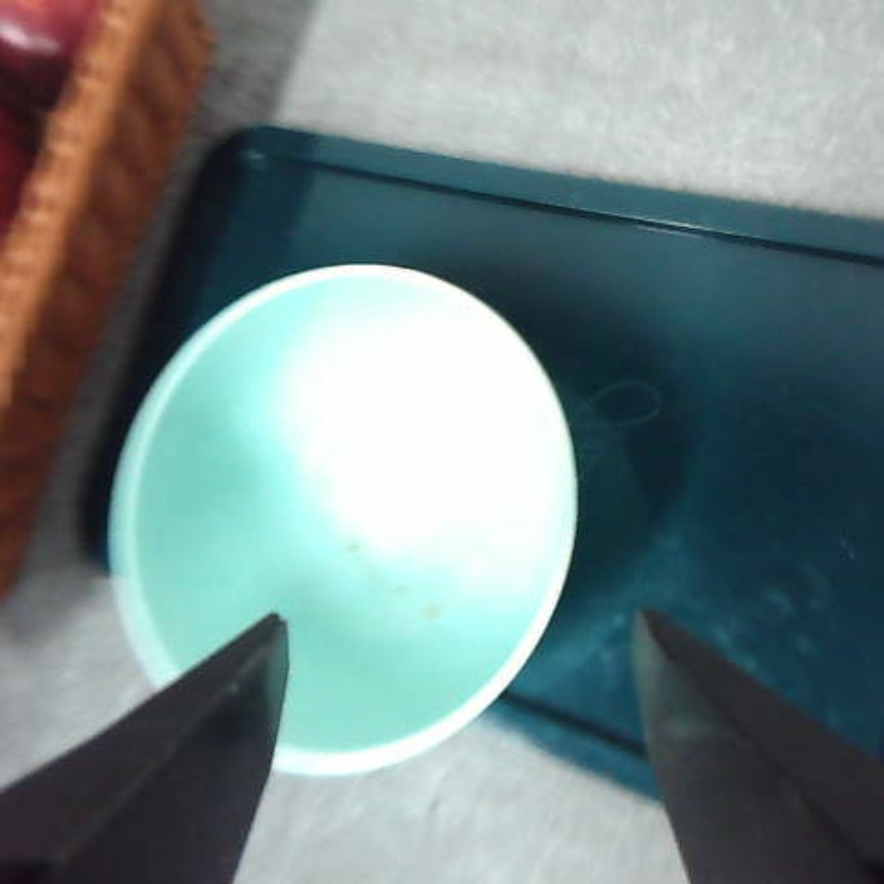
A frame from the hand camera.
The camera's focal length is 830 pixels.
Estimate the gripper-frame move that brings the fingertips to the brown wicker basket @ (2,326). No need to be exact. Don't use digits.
Left by one hundred thirty-one millimetres, then up by sixteen millimetres, then forward by one hundred thirty-one millimetres.
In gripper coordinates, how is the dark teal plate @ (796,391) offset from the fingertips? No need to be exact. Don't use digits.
Right by ninety-one millimetres, then up by three millimetres, then forward by one hundred nine millimetres.
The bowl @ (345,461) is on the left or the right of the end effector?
Left.
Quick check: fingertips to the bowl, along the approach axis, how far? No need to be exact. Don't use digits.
One hundred thirty-six millimetres.
